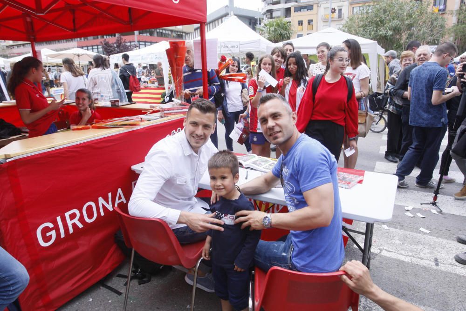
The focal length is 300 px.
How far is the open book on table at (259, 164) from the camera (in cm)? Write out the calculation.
Endpoints: (237, 156), (274, 165)
Actual size ≈ 37.9 cm
Size in the image = √((274 − 237)² + (165 − 156)²) = 38 px
Depth = focal length × actual size / size in the image = 300 × 37.9 / 38 = 299.2 cm
